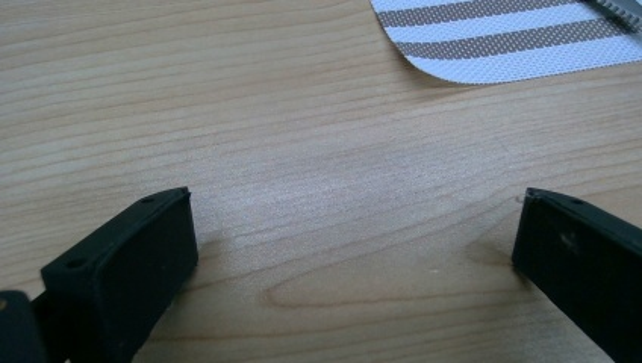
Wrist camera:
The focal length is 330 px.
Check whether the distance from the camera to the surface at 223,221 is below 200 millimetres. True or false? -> true
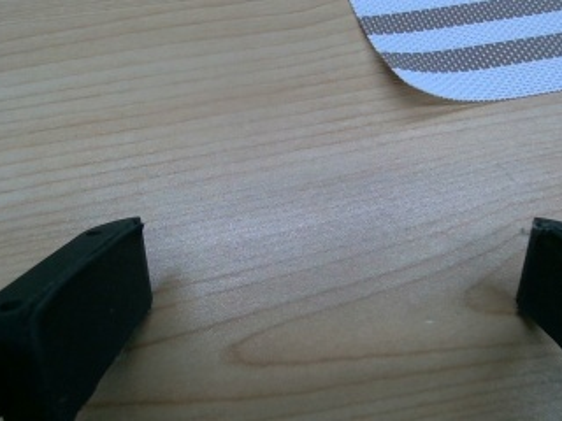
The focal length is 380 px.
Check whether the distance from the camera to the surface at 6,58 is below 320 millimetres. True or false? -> true
